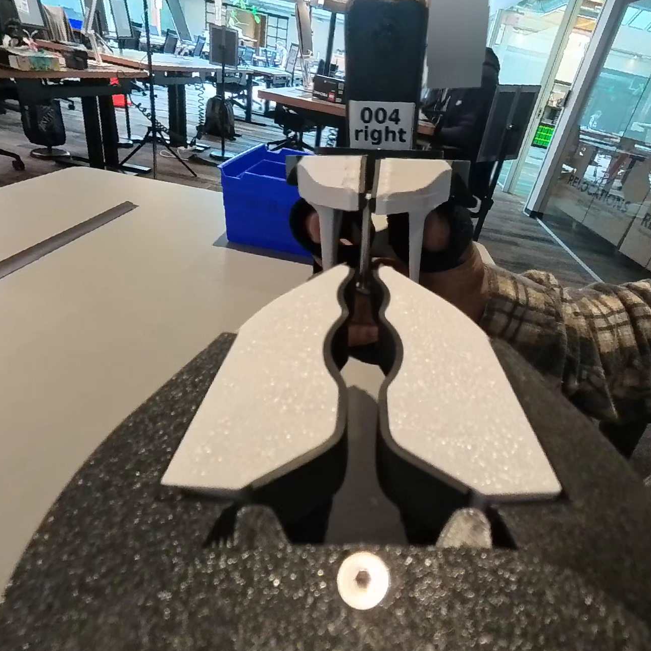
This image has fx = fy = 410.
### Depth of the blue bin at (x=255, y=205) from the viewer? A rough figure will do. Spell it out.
five hundred forty-two millimetres

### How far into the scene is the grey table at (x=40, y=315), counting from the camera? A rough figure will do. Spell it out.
three hundred eighty-nine millimetres

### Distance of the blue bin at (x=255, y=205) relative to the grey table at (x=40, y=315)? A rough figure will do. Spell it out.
two hundred sixty-seven millimetres

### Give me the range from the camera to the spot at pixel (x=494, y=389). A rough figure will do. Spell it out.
eighty millimetres

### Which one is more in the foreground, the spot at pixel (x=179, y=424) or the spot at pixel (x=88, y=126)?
the spot at pixel (x=179, y=424)

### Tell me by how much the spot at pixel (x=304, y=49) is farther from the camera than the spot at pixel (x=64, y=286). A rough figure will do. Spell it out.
one thousand six hundred three millimetres

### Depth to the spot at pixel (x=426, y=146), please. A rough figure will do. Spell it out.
one thousand seven hundred fifty-two millimetres

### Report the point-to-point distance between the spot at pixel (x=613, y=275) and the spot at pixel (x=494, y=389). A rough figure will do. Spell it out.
three thousand four hundred thirty-nine millimetres

